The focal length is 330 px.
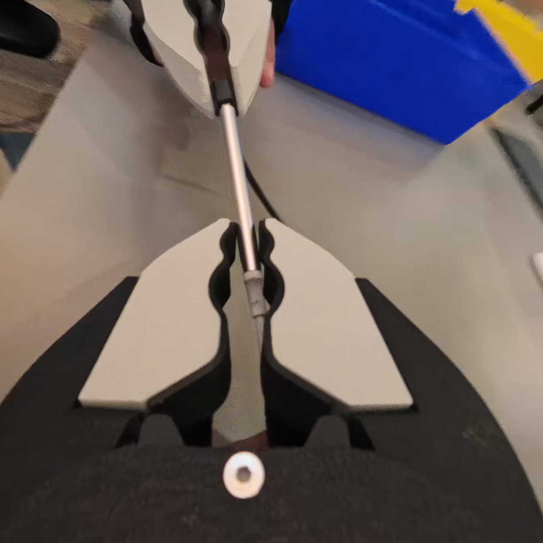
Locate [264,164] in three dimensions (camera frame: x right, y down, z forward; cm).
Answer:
(-0.8, -9.7, 28.8)

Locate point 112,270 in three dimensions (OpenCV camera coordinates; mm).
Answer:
(-95, -1, 187)

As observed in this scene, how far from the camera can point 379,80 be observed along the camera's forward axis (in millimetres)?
374

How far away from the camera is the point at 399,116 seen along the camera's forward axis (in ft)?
1.381

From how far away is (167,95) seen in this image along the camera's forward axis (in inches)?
10.89

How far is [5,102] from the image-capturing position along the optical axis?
101.6 cm

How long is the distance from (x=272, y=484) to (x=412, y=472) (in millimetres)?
21

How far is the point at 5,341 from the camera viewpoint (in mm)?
150

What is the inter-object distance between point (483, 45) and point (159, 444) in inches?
23.88

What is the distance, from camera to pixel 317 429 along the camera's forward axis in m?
0.061

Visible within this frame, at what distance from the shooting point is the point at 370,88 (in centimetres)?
38.5

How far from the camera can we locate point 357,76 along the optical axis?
0.370 metres

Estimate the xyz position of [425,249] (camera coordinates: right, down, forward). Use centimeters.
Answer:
(14.5, -2.3, 32.8)

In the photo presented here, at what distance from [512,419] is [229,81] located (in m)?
0.310

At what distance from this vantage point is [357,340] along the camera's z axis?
3.10 inches

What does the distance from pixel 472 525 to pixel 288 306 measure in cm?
5.0
